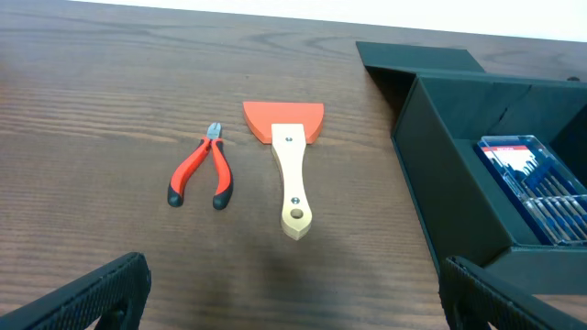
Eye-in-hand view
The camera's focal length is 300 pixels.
Input: Tell me the gap between the fingertips and the box near x=461, y=104. [meters]
Output: Around 0.293m, I'd say.
Input: From this vantage point, how far off is the pliers in meters?
Output: Roughly 0.300m from the viewpoint.
Input: Align with the pliers: left or right?
Output: That's left.
